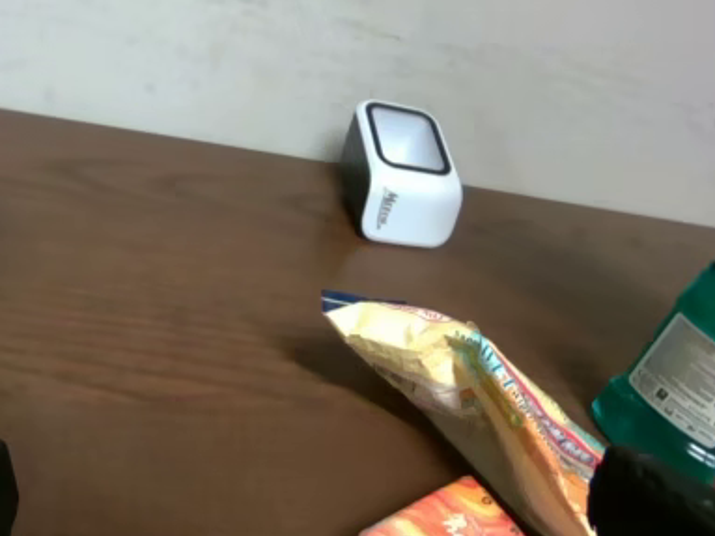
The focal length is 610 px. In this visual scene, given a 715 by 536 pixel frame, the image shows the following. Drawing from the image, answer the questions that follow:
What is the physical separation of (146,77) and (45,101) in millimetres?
93

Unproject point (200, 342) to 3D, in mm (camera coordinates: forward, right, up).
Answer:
(355, -94, -45)

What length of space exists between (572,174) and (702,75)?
16.8 cm

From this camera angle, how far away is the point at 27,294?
338mm

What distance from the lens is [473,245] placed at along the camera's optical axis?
0.580 m

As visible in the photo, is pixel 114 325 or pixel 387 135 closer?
pixel 114 325

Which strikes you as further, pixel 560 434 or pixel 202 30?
pixel 202 30

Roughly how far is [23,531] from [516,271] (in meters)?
0.445

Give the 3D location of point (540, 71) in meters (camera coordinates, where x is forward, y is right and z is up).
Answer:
(0.637, 0.185, 0.201)

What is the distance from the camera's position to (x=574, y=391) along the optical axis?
17.39 inches

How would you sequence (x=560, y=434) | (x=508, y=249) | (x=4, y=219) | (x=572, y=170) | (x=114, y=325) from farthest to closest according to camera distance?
(x=572, y=170), (x=508, y=249), (x=4, y=219), (x=114, y=325), (x=560, y=434)

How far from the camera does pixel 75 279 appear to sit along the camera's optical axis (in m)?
0.362

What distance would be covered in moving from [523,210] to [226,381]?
46.1cm

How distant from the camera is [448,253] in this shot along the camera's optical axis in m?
0.554

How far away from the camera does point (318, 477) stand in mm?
305

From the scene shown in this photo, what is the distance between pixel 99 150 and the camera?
50.2 centimetres

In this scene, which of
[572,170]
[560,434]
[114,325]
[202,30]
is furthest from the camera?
[572,170]

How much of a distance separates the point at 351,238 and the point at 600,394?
0.730 ft

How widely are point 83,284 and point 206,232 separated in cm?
11.3

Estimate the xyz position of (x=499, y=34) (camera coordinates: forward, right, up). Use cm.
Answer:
(60.3, 13.7, 22.8)

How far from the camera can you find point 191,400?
31.7cm

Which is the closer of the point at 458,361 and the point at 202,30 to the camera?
the point at 458,361

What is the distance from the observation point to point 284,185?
559 mm
